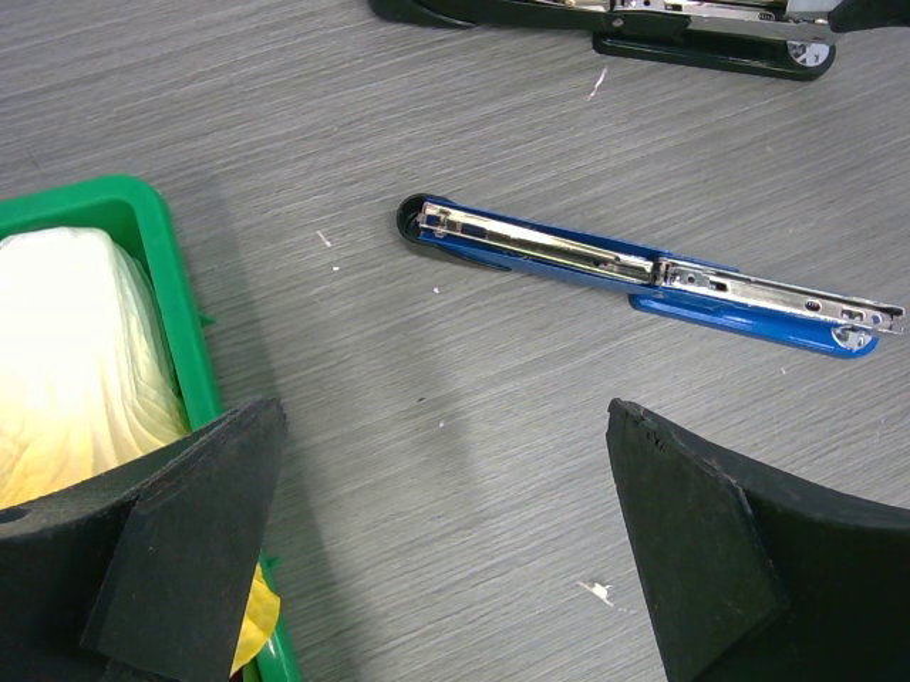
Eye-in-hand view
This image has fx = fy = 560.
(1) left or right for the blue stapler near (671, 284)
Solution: Right
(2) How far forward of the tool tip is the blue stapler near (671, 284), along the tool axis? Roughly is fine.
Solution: 13 cm
